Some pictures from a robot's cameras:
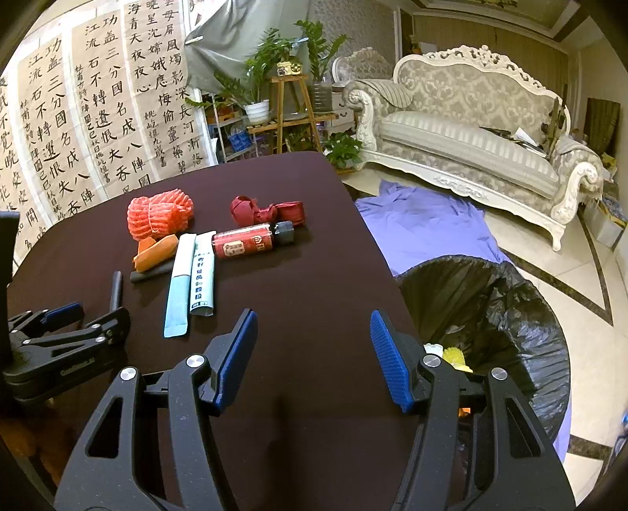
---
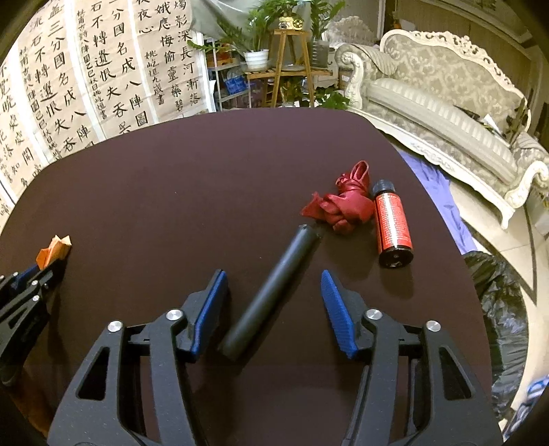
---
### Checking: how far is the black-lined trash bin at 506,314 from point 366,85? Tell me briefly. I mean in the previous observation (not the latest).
About 164.4 centimeters.

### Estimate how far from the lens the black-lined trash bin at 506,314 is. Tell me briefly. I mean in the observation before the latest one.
Approximately 24.6 centimeters.

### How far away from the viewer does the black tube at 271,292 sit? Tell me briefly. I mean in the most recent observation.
The depth is 11.3 centimeters.

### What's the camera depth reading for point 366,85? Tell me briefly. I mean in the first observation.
Looks like 133.7 centimeters.

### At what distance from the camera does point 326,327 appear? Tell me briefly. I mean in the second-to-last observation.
15.0 centimeters from the camera.

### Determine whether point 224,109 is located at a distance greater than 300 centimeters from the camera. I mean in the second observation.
no

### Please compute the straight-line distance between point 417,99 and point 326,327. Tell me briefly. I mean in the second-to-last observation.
~214.6 centimeters

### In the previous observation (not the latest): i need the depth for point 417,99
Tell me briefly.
About 159.5 centimeters.

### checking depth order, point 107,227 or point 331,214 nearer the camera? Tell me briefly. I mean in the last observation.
Point 331,214 is in front.

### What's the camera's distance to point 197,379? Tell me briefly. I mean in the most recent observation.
That's 8.6 centimeters.

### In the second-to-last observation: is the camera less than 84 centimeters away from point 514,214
no

